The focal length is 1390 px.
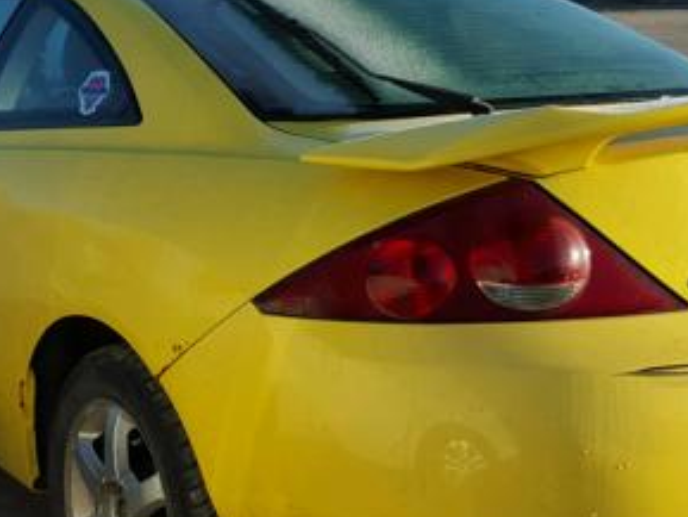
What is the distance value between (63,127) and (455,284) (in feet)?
4.01

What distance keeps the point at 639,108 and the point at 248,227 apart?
29.0 inches

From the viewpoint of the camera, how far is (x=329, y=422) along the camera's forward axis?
2400 millimetres

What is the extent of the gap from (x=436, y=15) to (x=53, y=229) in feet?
3.57

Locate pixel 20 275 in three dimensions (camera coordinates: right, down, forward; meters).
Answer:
(-0.73, 0.04, 3.14)

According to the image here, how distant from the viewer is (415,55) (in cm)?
315

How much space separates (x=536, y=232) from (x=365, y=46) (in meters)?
0.92

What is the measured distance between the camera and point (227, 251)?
2.58 metres

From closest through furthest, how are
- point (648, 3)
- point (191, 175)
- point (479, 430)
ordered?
point (479, 430), point (191, 175), point (648, 3)

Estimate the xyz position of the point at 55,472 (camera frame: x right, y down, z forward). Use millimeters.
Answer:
(-655, 487, 3145)

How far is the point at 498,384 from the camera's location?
7.53ft

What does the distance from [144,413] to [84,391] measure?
0.27m

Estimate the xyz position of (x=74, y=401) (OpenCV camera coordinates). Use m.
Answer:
(-0.59, 0.31, 3.02)

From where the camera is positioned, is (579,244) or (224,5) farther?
(224,5)

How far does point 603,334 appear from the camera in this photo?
233 centimetres

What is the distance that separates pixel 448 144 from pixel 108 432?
1067mm

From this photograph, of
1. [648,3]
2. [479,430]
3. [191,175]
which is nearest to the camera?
[479,430]

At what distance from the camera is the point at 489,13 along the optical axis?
11.6 feet

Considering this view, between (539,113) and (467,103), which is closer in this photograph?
(539,113)

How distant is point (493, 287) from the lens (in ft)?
7.72

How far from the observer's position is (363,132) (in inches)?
106

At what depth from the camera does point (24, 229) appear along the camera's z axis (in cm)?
314

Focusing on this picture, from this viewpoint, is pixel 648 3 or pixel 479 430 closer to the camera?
pixel 479 430
